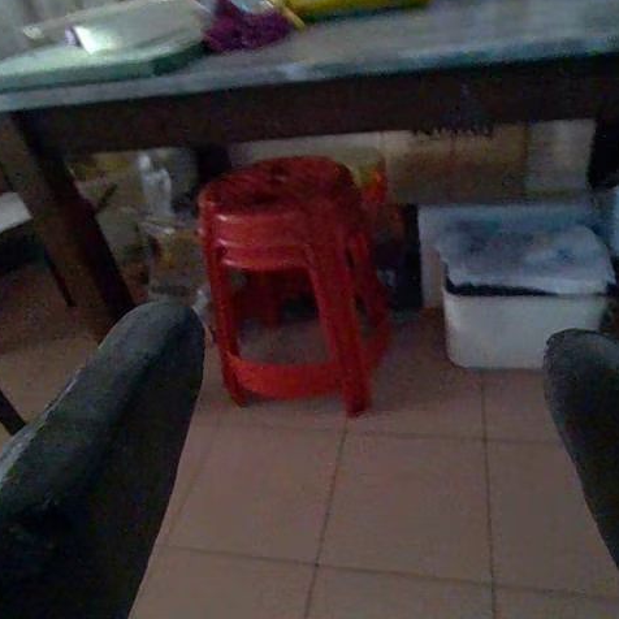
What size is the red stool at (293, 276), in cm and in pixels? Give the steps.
Actual size ≈ 47.2 cm
Endpoints: (275, 160), (313, 394)
Size in the image = sqrt((313 - 275)^2 + (394 - 160)^2) = 237 px
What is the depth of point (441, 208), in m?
1.197
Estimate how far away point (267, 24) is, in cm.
77.1
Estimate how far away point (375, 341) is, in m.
1.117
